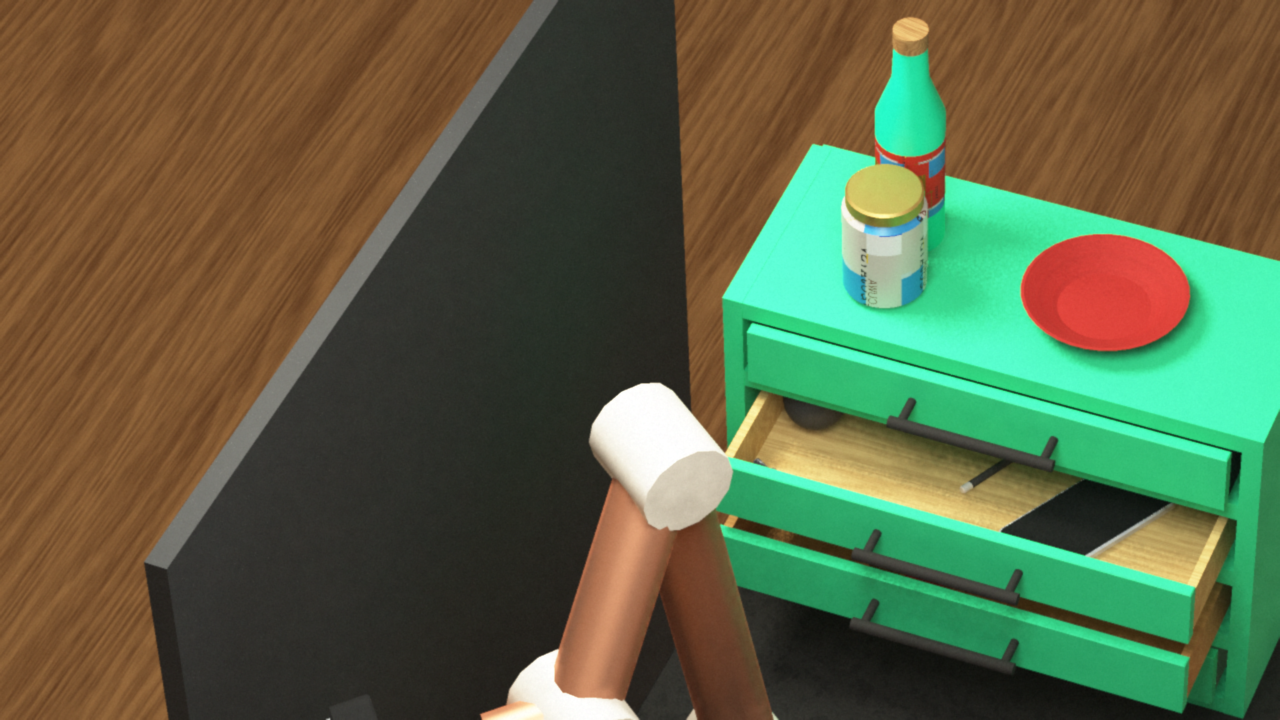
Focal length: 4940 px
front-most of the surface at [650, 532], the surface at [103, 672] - the surface at [650, 532]
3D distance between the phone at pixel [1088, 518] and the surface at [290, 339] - 7 ft
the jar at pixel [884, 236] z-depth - 14 ft
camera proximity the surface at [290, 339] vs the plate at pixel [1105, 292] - the plate at pixel [1105, 292]
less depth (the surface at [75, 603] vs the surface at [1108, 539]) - the surface at [1108, 539]
